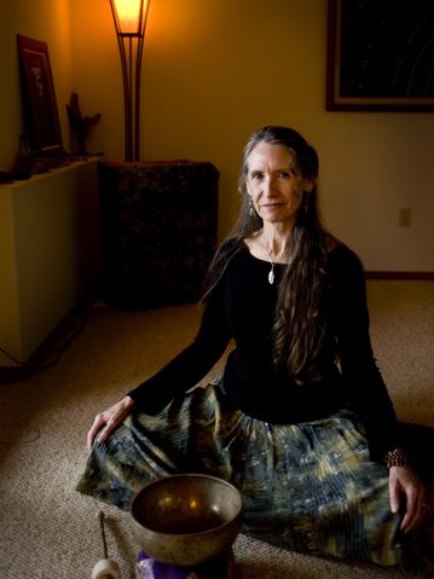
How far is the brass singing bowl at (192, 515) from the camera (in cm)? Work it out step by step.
Edges: (130, 517), (241, 517)
Physical size ≈ 21.7 cm
Size in the image = 241 - 130 = 111 px
Focal length ≈ 760 px
Depth = focal length * physical size / size in the image = 760 * 21.7 / 111 = 148.6 cm
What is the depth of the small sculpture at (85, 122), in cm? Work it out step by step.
Edges: (72, 92), (86, 156)
Physical size ≈ 31.8 cm
Size in the image = sqrt((86 - 72)^2 + (156 - 92)^2) = 66 px
Depth = focal length * physical size / size in the image = 760 * 31.8 / 66 = 366.2 cm
